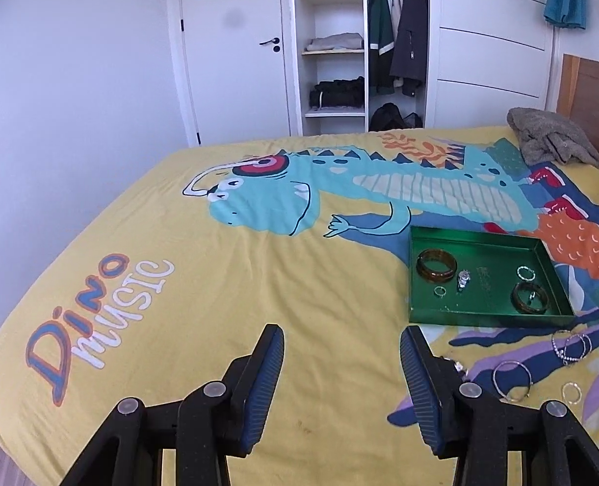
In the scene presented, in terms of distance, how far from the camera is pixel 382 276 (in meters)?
0.516

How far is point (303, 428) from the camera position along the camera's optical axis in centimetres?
32.7

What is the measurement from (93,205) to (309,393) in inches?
72.81

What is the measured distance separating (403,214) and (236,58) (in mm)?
2023

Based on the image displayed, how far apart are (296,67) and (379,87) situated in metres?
0.499

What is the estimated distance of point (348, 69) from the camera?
181.4 cm

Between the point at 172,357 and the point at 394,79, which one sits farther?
the point at 394,79

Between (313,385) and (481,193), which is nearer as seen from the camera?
(313,385)

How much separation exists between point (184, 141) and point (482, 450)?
9.136 ft

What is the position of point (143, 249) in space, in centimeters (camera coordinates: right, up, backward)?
(-38.9, -1.3, -67.9)

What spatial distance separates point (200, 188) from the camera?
3.003ft

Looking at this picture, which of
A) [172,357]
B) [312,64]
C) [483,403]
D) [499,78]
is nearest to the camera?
[483,403]

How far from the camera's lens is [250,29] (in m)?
1.807

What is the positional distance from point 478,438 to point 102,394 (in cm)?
51.5

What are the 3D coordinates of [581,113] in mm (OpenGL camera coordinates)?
(1246, 624, -823)

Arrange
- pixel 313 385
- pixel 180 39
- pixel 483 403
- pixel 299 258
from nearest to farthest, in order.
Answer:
1. pixel 483 403
2. pixel 313 385
3. pixel 299 258
4. pixel 180 39

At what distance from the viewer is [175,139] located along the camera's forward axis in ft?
7.615

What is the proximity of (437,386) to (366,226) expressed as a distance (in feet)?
1.911

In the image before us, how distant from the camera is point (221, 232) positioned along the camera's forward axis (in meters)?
0.685

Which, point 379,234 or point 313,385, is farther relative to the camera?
point 379,234

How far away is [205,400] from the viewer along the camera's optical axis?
0.073 m

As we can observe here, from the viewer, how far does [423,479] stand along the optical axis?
0.816 feet

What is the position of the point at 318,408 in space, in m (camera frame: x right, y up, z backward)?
(0.018, -0.213, -0.349)
